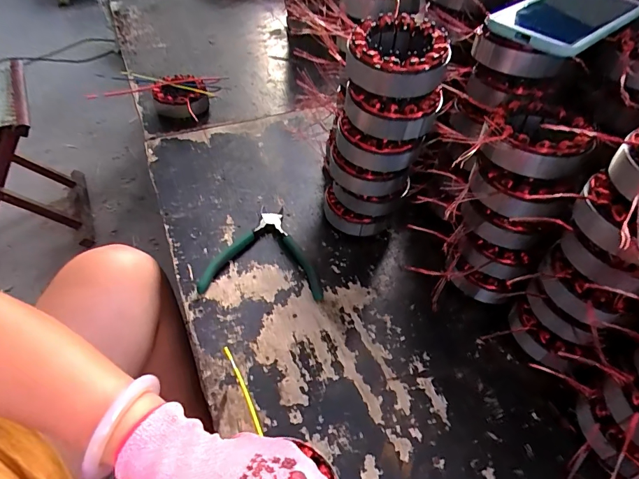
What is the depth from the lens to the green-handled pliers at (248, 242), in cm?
46.5
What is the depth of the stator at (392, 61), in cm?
35.1
